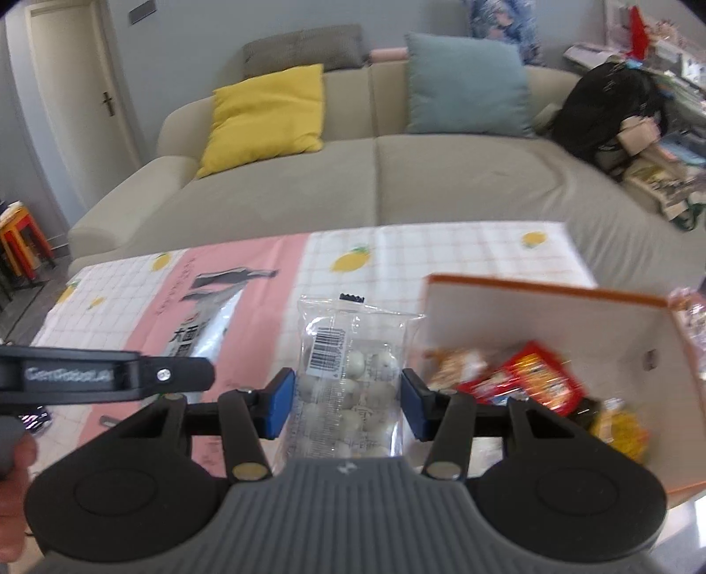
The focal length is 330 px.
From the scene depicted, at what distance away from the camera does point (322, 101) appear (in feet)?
3.378

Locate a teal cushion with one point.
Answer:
(468, 84)

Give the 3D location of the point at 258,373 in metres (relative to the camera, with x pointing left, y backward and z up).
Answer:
(0.116, -0.406, -0.098)

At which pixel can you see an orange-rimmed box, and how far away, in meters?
[543, 292], 0.290 meters

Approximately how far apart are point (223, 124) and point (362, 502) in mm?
1266

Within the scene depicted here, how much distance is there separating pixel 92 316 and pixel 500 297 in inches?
29.55

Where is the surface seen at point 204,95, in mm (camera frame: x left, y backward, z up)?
(684, -1246, 959)

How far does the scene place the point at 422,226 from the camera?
602mm

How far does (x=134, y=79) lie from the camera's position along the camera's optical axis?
3.801 feet

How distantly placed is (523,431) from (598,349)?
0.364 metres

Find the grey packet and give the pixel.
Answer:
(208, 331)

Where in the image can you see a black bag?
[609,111]

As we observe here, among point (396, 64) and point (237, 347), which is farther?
point (396, 64)

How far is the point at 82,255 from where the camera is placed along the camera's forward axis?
0.842 metres

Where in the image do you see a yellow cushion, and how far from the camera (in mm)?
(265, 115), 982 mm

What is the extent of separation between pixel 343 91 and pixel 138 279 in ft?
3.159

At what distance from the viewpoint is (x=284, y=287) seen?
525 millimetres

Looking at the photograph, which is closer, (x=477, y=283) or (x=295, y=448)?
(x=295, y=448)

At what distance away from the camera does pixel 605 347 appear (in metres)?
0.309

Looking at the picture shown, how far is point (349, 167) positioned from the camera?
0.863m

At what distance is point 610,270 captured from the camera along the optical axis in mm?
617

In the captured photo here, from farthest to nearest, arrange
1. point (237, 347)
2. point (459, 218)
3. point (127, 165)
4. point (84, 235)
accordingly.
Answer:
point (127, 165), point (84, 235), point (459, 218), point (237, 347)

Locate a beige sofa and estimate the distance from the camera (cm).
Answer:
[375,177], 81.6 cm
